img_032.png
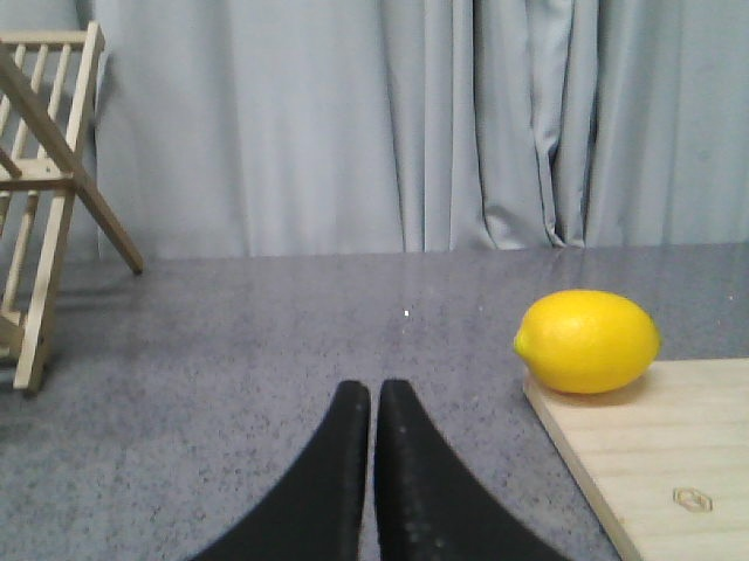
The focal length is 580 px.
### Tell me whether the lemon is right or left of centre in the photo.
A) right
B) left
A

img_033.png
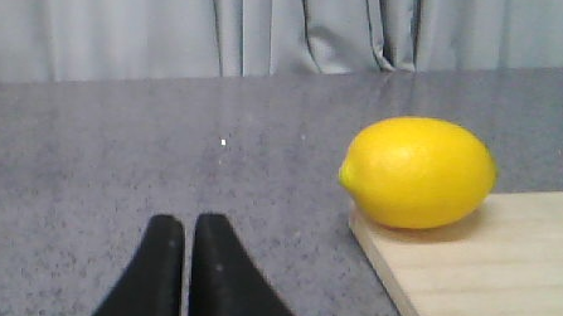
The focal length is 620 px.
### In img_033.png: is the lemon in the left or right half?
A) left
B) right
B

